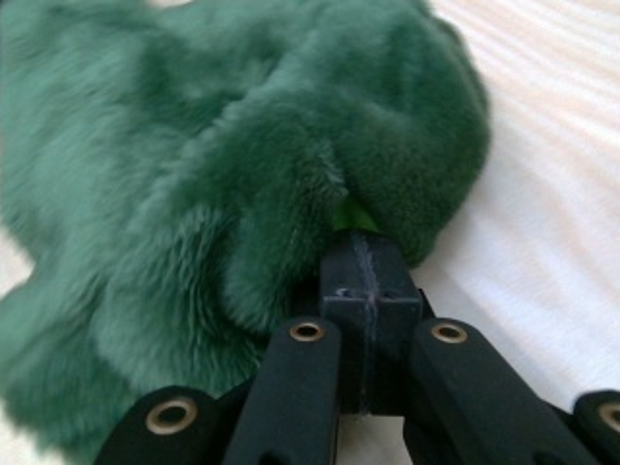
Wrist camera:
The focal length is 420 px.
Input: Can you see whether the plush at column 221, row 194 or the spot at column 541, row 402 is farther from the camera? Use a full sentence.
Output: When the plush at column 221, row 194 and the spot at column 541, row 402 are compared by camera distance, the farther is the plush at column 221, row 194.
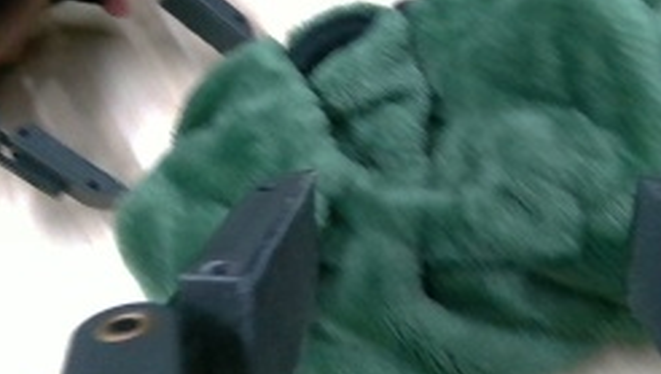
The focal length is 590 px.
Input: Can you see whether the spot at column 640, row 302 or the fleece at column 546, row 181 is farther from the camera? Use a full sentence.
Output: When the spot at column 640, row 302 and the fleece at column 546, row 181 are compared by camera distance, the farther is the fleece at column 546, row 181.
